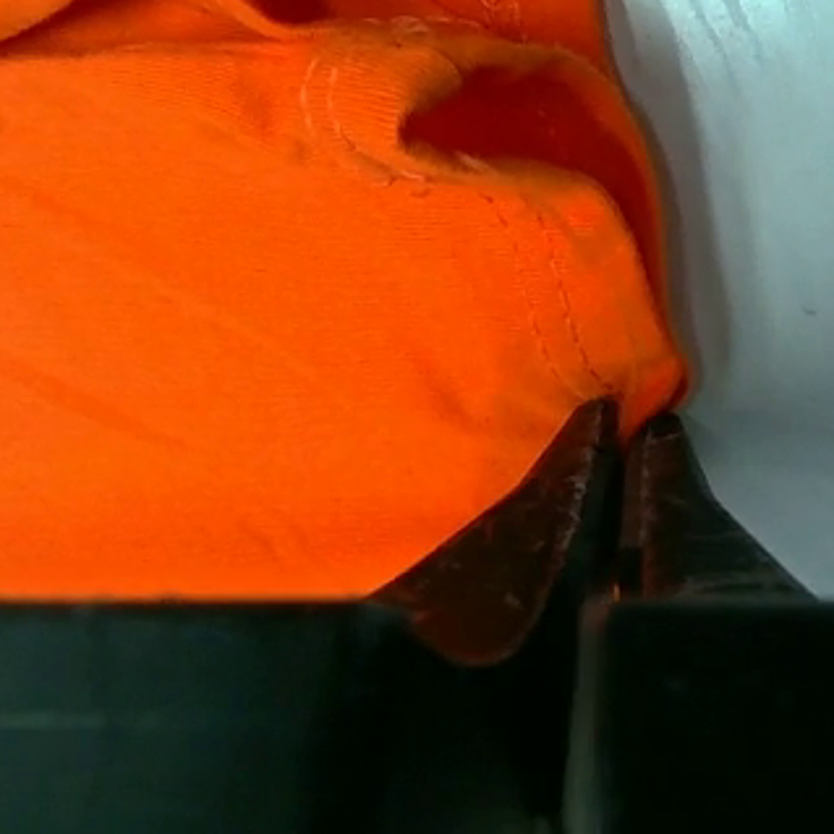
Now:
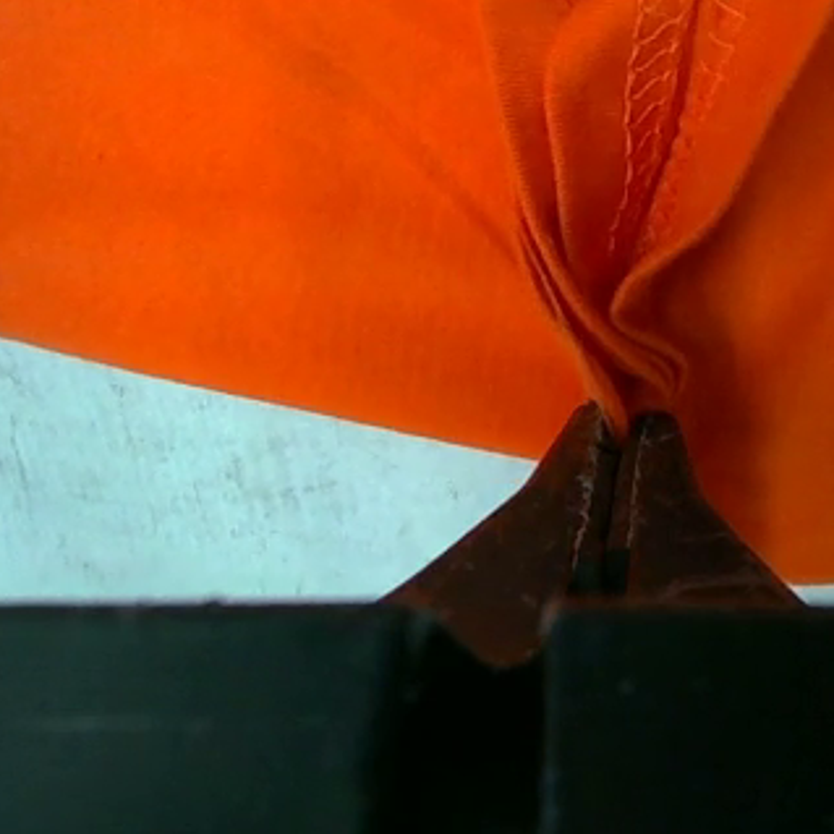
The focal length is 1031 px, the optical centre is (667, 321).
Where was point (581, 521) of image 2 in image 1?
on the gripper
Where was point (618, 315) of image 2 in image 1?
moved
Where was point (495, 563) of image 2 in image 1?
on the gripper
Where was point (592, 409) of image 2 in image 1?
on the gripper
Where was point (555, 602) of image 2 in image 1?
on the gripper
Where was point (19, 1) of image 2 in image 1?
out of view
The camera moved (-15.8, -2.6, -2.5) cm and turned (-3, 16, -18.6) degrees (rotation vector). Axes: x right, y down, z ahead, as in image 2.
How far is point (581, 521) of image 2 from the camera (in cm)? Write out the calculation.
In image 1: it moves with the camera, so can't triangulate
Estimated depth ≈ 10.1 cm
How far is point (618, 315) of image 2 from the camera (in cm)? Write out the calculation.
In image 1: it moved, so can't triangulate
Estimated depth ≈ 14.1 cm
